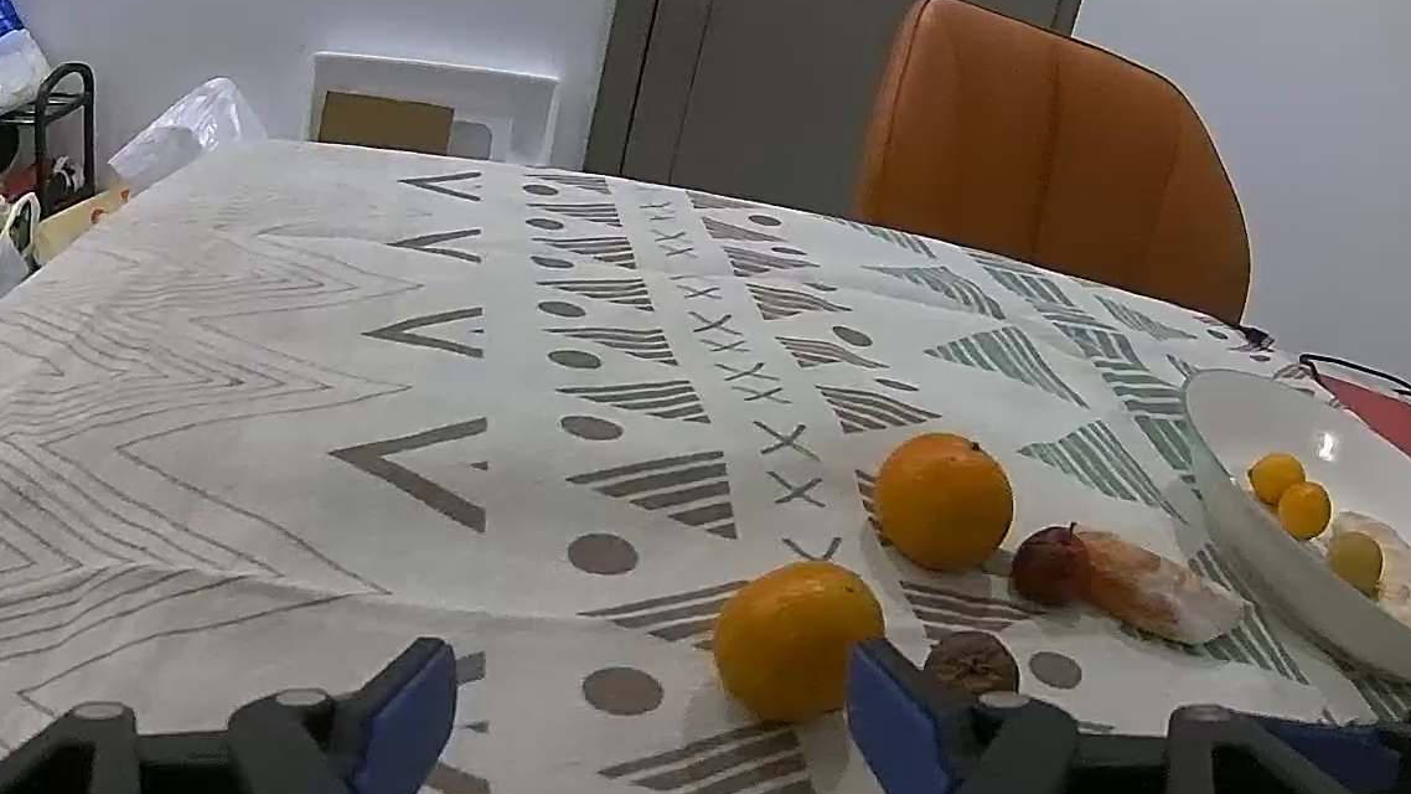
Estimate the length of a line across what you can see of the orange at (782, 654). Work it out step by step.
Physical span: about 3.7 cm
Edges: (751, 710), (834, 566)
Span in pixels = sqrt((834 - 751)^2 + (710 - 566)^2) = 166 px
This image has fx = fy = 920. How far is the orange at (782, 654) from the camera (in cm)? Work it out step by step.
Distance from the camera = focal length * physical span / span in pixels = 920 * 3.7 / 166 = 20.5 cm
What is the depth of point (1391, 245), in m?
0.868
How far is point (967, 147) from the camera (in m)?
0.746
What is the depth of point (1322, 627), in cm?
25.7
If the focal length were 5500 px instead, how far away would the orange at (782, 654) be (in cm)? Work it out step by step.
Distance from the camera = focal length * physical span / span in pixels = 5500 * 3.7 / 166 = 122.6 cm
